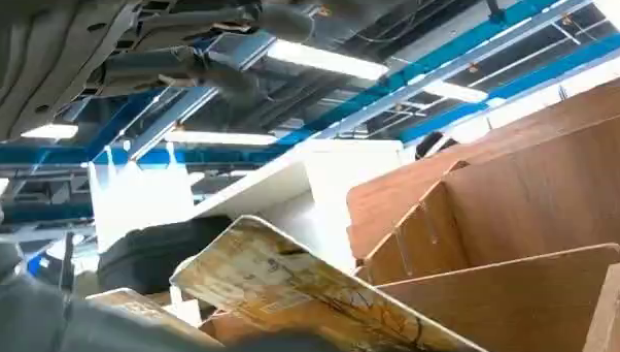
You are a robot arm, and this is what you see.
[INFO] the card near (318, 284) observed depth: 84 millimeters
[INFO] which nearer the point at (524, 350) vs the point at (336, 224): the point at (524, 350)
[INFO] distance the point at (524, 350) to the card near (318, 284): 74 millimeters
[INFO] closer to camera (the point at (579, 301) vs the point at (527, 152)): the point at (579, 301)
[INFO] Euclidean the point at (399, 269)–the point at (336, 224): 434 millimeters
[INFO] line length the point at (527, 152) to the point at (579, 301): 119 millimeters
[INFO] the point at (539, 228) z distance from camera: 212 millimeters
